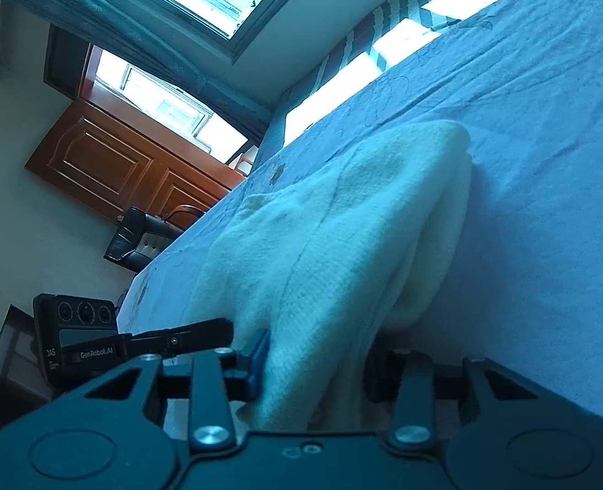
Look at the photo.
<question>Figure out whether the black chair at 143,239 or the sheet at 573,174 is nearer the camera.</question>
<answer>Going with the sheet.</answer>
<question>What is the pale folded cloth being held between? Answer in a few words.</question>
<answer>the gripper's two jaws</answer>
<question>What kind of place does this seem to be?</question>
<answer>It looks like a bedroom with daylight coming in through a window.</answer>
<question>From this vantage point, how far off is point 432,320?</question>
<answer>Its depth is about 0.15 m.</answer>
<question>Estimate the distance from the camera to the point at 129,165.</question>
<answer>2.35 m from the camera.</answer>
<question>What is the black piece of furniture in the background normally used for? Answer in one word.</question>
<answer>sitting</answer>
<question>Is the gap between the camera and point 186,42 smaller than 0.7 m? Yes or no?</question>
<answer>No</answer>
